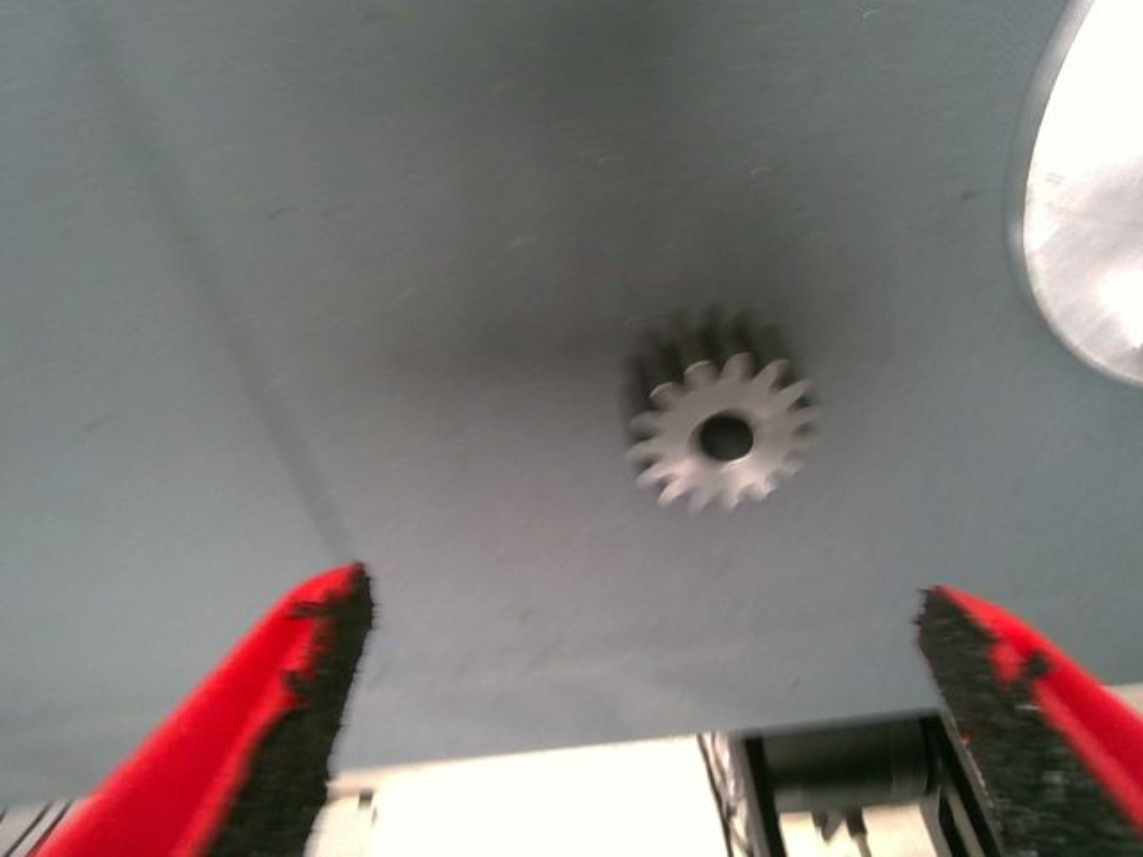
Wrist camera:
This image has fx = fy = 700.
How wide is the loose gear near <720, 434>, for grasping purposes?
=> 1.5 in
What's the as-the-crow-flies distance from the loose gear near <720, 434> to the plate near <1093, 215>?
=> 3.5 in
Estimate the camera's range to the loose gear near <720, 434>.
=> 6.1 in
